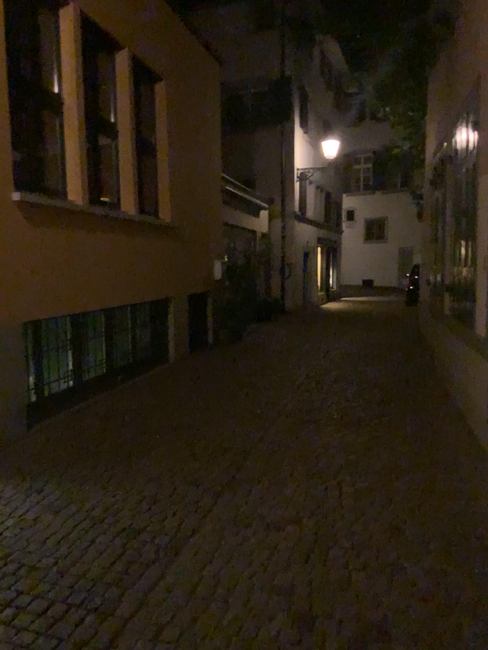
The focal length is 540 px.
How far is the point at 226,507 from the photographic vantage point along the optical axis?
134 inches

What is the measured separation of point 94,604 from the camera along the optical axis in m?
2.47

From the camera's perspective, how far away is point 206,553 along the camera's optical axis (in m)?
2.89

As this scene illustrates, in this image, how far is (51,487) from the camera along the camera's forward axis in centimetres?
368

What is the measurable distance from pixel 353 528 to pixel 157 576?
1139mm

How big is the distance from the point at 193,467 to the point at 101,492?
0.74 metres

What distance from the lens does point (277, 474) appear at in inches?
154

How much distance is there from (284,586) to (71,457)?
226 cm

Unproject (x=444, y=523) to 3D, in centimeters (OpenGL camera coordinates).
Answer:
(116, -118, -310)

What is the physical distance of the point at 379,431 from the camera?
15.6ft

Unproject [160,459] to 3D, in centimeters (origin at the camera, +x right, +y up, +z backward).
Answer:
(-65, -111, -422)

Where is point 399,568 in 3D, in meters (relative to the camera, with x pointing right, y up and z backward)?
(0.78, -1.25, -2.69)

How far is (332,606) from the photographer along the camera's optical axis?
242cm

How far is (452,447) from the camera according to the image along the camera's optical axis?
4293mm

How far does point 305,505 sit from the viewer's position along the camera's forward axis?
11.2 ft
